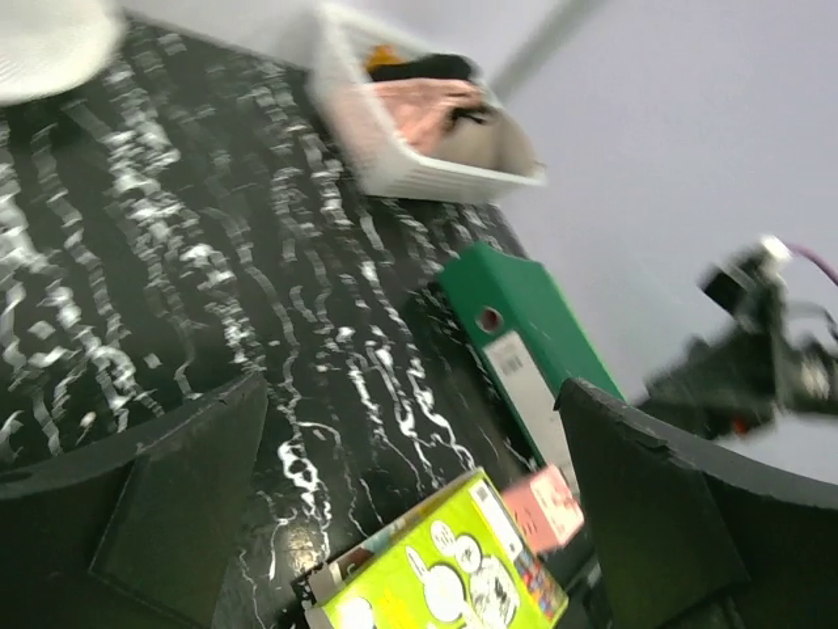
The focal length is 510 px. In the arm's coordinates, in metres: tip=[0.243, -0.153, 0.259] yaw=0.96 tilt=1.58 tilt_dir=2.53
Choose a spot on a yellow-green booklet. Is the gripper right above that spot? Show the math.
Yellow-green booklet: at (458, 569)
Where the gripper would land: (154, 571)
Error right in the image ≈ 0.201 m
Error up in the image ≈ 0.026 m
Image right, in the arm's axes = (cos(yaw), sin(yaw)) = (cos(0.96), sin(0.96)) = (0.574, 0.819)
Image up, in the arm's axes = (-sin(yaw), cos(yaw)) = (-0.819, 0.574)
Move = error right × image right + error up × image up = 0.201 × (0.574, 0.819) + 0.026 × (-0.819, 0.574) = (0.094, 0.180) m
New position = tip + move = (0.243, -0.153) + (0.094, 0.180) = (0.337, 0.027) m
Length of the move = √(0.094² + 0.180²) = 0.203 m
Lined up (within 0.02 m)? 0.203 ≥ 0.02, so no
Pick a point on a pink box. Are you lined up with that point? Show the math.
Pink box: at (542, 505)
Where the gripper would land: (154, 571)
Error right in the image ≈ 0.297 m
Error up in the image ≈ 0.094 m
Image right, in the arm's axes = (cos(yaw), sin(yaw)) = (cos(0.96), sin(0.96)) = (0.574, 0.819)
Image up, in the arm's axes = (-sin(yaw), cos(yaw)) = (-0.819, 0.574)
Move = error right × image right + error up × image up = 0.297 × (0.574, 0.819) + 0.094 × (-0.819, 0.574) = (0.093, 0.297) m
New position = tip + move = (0.243, -0.153) + (0.093, 0.297) = (0.336, 0.144) m
Length of the move = √(0.093² + 0.297²) = 0.311 m
Lined up (within 0.02 m)? 0.311 ≥ 0.02, so no
